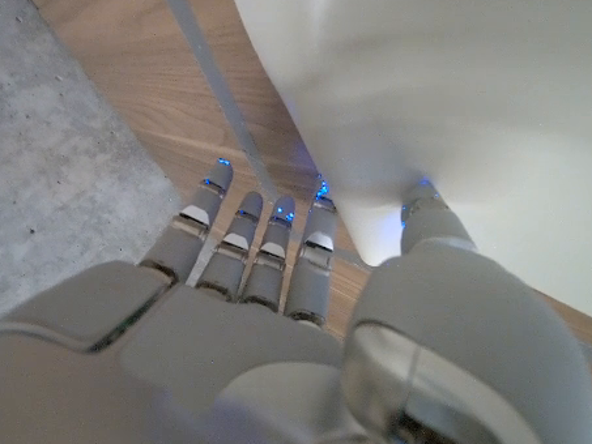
The estimated depth of the pale sheet seen at (x=486, y=109) from the camera is 0.098 m.
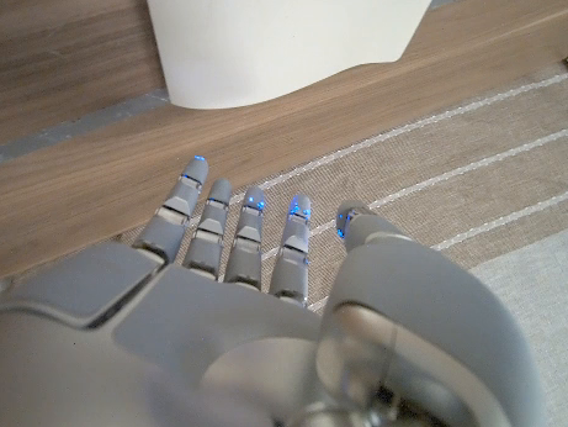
The estimated depth of the file seen at (x=282, y=38) from the camera is 0.225 m.
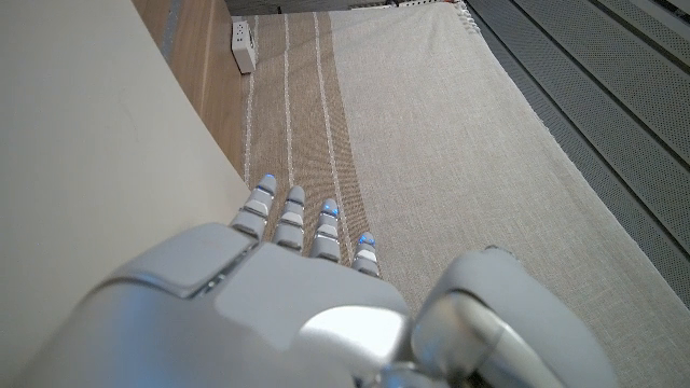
The estimated depth of pixel (x=242, y=53) from the camera is 0.705 m.
